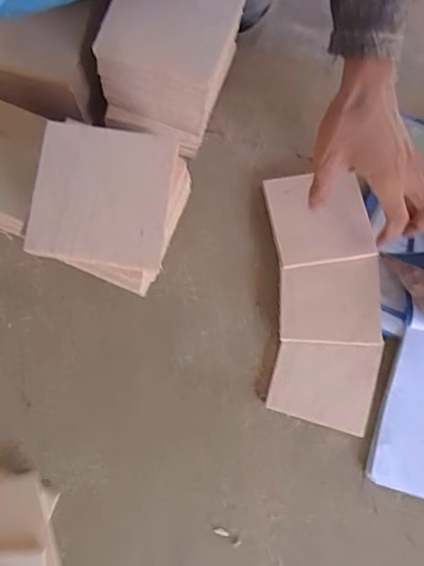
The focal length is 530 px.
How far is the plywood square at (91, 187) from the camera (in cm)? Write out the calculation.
Edge pixels: (34, 185), (168, 206)
True span ≈ 10.0 cm
Apparent span = √((168 − 34)² + (206 − 185)²) = 136 px
Distance from the camera = focal length × true span ÷ apparent span = 530 × 10.0 ÷ 136 = 39.0 cm
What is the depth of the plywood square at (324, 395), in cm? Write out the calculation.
Edge pixels: (268, 389), (375, 389)
True span ≈ 11.1 cm
Apparent span = 375 − 268 = 107 px
Distance from the camera = focal length × true span ÷ apparent span = 530 × 11.1 ÷ 107 = 55.0 cm
